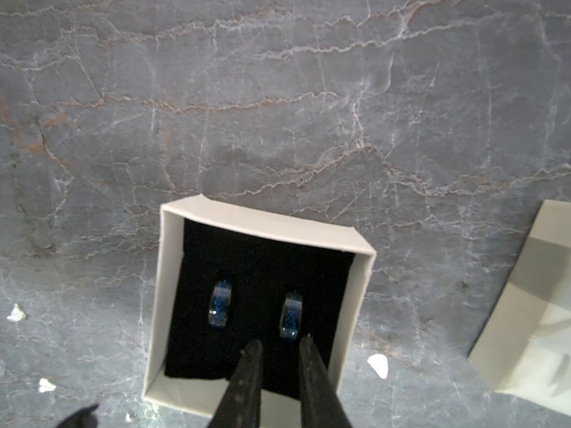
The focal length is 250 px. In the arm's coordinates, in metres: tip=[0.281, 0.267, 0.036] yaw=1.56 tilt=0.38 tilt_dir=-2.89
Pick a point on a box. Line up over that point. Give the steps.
Box: at (548, 354)
Where the gripper would land: (280, 335)
Offset right in the picture ≈ 0.100 m
Offset up in the picture ≈ 0.003 m
Picture right, in the arm's axes = (cos(yaw), sin(yaw)) = (cos(1.56), sin(1.56)) = (0.011, 1.000)
Picture up, in the arm's axes = (-sin(yaw), cos(yaw)) = (-1.000, 0.011)
Move = offset right · picture right + offset up · picture up = 0.100 · (0.011, 1.000) + 0.003 · (-1.000, 0.011) = (-0.002, 0.100) m
Target = tip + move = (0.281, 0.267) + (-0.002, 0.100) = (0.279, 0.367) m
Length of the move = √((-0.002)² + 0.100²) = 0.100 m
Lined up before the move (within 0.02 m)? 0.100 ≥ 0.02, so no
